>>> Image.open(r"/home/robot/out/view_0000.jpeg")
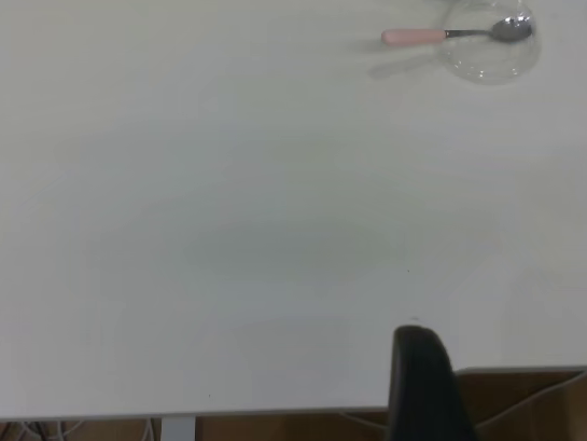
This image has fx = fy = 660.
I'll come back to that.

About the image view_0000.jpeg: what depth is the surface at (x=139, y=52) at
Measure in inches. around 22.4 inches
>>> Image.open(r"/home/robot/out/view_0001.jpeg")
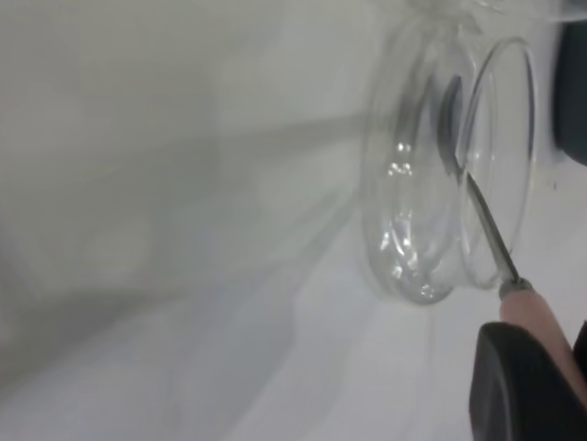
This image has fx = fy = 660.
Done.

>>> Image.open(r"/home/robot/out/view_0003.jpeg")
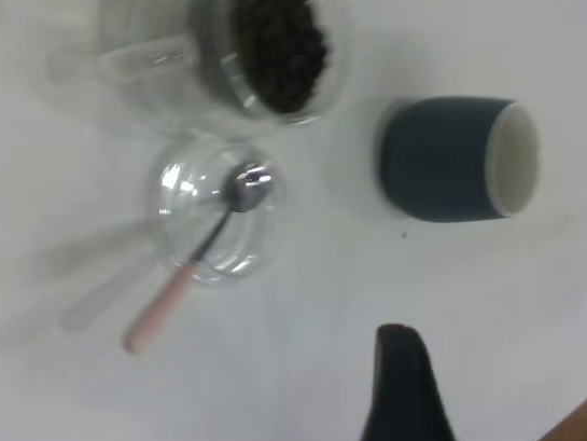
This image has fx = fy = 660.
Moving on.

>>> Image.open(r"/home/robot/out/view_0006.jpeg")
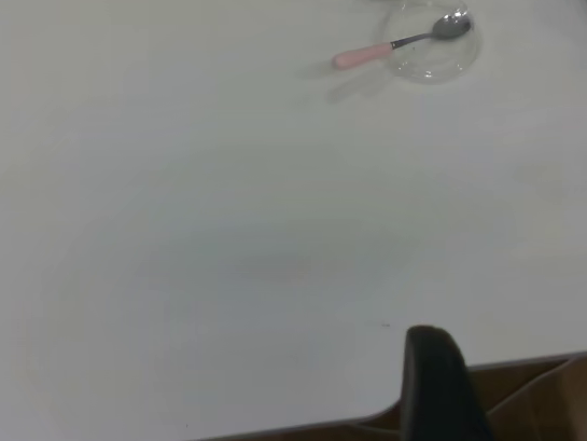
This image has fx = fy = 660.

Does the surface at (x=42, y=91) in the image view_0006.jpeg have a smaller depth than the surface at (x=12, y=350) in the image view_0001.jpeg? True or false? false
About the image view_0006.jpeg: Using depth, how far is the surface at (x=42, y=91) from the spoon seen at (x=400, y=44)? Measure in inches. around 12.1 inches
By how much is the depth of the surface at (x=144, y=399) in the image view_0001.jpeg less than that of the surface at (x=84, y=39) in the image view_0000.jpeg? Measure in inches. 17.7 inches
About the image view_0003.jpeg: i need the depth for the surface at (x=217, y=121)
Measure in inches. around 15.0 inches
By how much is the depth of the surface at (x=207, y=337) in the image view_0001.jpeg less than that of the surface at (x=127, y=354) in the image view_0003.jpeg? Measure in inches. 8.6 inches
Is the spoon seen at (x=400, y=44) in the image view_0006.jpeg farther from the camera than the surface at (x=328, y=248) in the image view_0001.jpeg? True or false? true
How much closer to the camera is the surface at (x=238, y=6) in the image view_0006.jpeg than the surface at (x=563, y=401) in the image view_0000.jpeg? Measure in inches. 29.9 inches
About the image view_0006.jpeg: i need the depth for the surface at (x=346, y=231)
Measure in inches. around 19.8 inches
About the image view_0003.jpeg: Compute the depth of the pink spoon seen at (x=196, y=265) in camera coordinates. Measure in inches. around 15.0 inches
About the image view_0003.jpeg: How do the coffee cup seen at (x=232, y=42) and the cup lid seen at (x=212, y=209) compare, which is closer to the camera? the coffee cup
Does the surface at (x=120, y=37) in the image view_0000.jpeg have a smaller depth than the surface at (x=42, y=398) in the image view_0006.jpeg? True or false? false
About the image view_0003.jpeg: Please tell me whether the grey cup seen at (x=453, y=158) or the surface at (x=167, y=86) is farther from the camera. the grey cup seen at (x=453, y=158)
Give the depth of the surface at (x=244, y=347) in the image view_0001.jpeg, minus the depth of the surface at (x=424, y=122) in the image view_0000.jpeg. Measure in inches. -15.4 inches
